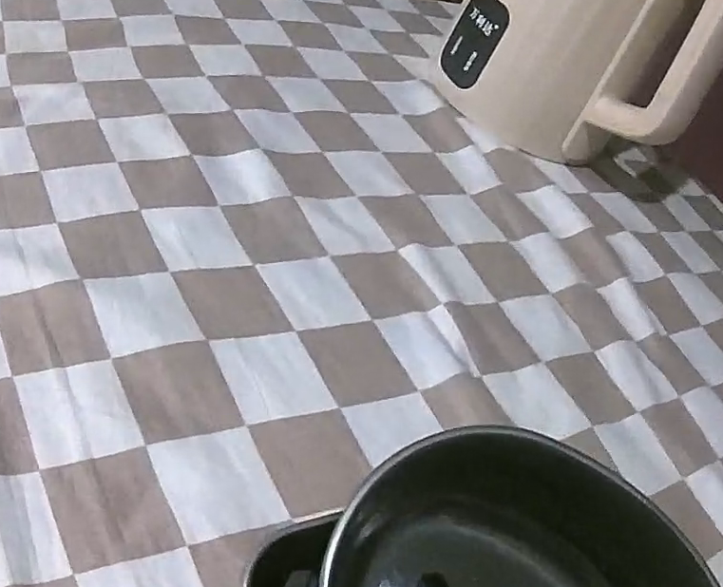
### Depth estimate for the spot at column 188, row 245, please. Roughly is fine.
roughly 31 centimeters

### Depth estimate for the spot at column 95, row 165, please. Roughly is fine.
roughly 32 centimeters

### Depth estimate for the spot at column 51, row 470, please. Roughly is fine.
roughly 21 centimeters

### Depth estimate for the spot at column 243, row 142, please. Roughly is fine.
roughly 37 centimeters

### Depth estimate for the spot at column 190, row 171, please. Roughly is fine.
roughly 34 centimeters

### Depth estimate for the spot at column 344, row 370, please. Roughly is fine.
roughly 29 centimeters

